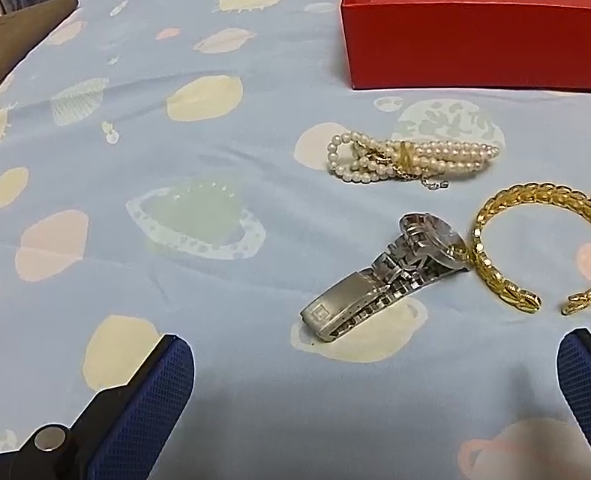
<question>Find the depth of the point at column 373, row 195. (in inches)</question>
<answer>About 7 in</answer>
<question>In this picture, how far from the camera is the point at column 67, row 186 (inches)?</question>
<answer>About 9 in</answer>
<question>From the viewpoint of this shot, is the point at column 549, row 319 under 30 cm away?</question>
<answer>Yes</answer>
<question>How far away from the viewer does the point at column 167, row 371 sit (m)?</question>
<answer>About 0.11 m</answer>
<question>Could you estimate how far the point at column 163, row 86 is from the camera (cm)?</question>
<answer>About 27 cm</answer>
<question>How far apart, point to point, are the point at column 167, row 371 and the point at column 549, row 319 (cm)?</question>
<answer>About 12 cm</answer>
